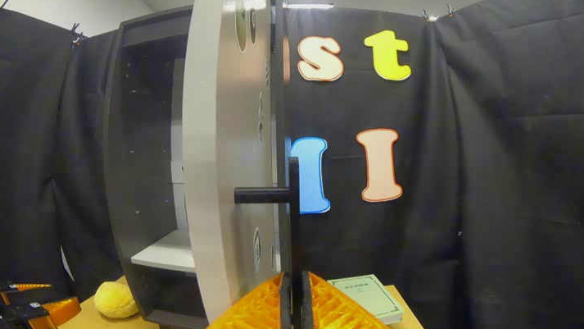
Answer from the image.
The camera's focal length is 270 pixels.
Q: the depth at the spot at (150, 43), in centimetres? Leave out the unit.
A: 39
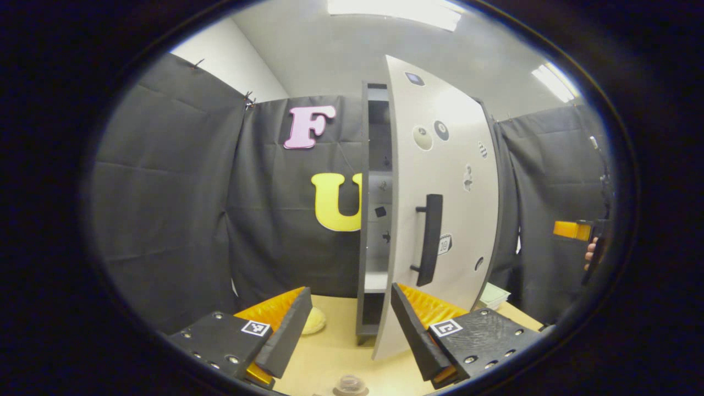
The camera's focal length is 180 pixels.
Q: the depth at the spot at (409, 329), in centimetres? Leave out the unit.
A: 8
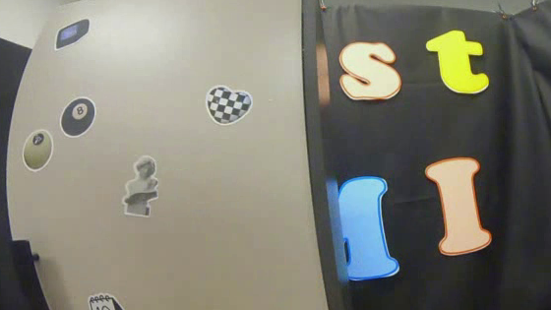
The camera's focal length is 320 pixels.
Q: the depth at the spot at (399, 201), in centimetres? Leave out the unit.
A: 72
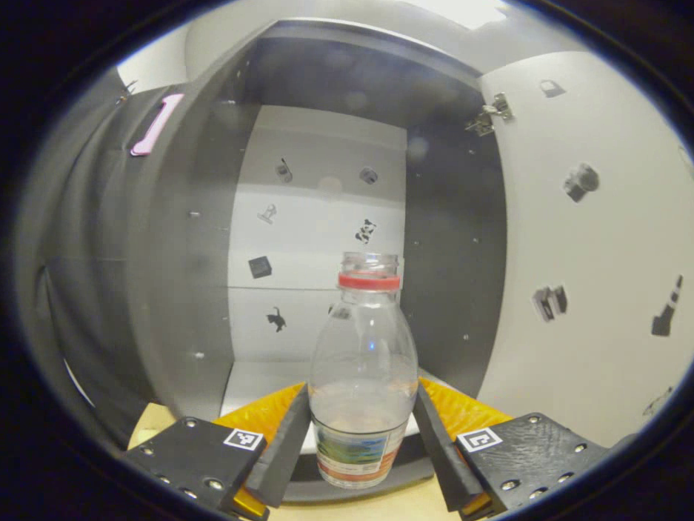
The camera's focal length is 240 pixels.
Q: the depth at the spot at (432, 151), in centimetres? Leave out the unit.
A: 41
